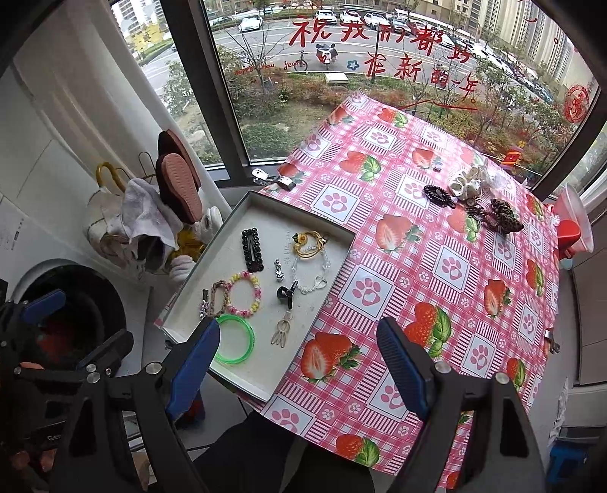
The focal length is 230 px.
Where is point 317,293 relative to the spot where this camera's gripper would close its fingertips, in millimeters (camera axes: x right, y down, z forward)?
(31, 18, 238)

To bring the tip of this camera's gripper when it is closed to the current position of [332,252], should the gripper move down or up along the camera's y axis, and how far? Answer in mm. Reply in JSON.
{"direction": "up", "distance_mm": 47}

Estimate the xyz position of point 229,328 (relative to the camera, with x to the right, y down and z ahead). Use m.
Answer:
(-0.108, 0.110, 0.351)

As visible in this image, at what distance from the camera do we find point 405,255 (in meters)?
0.38

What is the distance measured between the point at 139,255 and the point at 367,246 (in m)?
0.80

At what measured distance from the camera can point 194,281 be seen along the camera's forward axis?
0.37 m

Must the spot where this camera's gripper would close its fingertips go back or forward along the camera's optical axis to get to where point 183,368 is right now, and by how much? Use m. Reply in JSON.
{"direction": "back", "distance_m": 0.051}

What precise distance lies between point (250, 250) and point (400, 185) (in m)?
0.33

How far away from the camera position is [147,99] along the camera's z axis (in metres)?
0.42

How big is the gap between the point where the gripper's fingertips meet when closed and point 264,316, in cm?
23.9

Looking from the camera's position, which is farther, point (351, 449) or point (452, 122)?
point (452, 122)

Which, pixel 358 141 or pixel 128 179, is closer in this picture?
pixel 358 141

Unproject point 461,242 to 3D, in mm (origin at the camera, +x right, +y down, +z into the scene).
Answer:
(328, -33, 383)

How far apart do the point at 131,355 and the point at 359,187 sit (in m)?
1.06

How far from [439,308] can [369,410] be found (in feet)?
0.68

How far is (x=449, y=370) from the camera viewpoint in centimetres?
7.0

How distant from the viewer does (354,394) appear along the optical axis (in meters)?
0.31

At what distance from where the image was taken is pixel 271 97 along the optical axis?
65.2 cm

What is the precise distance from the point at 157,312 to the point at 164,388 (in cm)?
107.1

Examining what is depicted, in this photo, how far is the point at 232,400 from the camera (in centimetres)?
79.1

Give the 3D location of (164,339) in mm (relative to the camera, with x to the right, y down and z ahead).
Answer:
(-598, 363, 883)

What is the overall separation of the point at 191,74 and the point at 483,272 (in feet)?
2.94

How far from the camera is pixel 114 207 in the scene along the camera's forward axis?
1.843 ft

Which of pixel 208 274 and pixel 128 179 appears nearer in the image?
pixel 208 274

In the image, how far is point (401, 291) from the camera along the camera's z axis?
35.9 cm

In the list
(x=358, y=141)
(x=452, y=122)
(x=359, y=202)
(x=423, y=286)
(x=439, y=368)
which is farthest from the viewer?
(x=452, y=122)

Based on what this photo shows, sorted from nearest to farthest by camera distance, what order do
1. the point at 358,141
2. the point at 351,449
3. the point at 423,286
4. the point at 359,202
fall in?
the point at 351,449, the point at 423,286, the point at 359,202, the point at 358,141
